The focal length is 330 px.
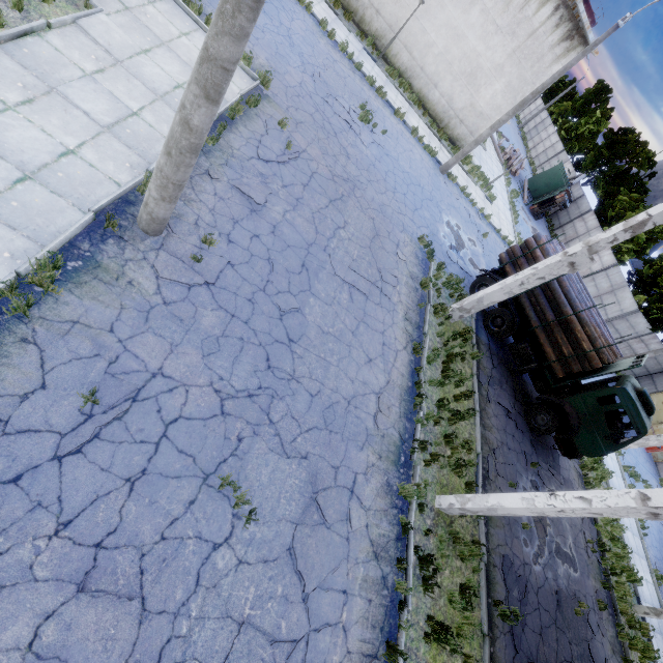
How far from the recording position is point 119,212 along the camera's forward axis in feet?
20.8

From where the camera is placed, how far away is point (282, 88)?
1177 centimetres

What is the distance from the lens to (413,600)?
7258mm

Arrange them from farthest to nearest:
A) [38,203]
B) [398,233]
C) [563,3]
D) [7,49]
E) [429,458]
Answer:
[563,3] > [398,233] > [429,458] > [7,49] > [38,203]

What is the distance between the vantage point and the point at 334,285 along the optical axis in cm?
953

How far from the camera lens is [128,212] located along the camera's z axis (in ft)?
21.2

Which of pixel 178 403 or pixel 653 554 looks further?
pixel 653 554

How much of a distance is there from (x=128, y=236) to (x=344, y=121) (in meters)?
11.3

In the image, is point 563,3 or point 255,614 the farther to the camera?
point 563,3

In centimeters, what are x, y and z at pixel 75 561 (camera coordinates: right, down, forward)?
(-329, 296, 425)

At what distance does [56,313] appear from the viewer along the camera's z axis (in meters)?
5.11

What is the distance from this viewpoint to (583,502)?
21.1 feet

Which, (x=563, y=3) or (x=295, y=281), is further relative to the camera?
(x=563, y=3)

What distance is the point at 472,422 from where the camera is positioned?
37.7 feet

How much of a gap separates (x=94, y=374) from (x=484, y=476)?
1100cm

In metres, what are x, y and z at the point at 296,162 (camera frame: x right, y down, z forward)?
(-1.11, -5.44, 10.65)

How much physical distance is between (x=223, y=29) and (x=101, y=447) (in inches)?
223

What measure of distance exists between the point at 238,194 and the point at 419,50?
19.0 meters

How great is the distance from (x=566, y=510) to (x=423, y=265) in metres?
9.34

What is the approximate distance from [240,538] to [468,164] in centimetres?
2618

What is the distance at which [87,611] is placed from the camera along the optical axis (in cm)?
416

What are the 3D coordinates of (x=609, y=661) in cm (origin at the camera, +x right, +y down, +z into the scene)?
(946, 1122, 1127)

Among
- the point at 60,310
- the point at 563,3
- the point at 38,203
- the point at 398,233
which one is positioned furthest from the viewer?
the point at 563,3
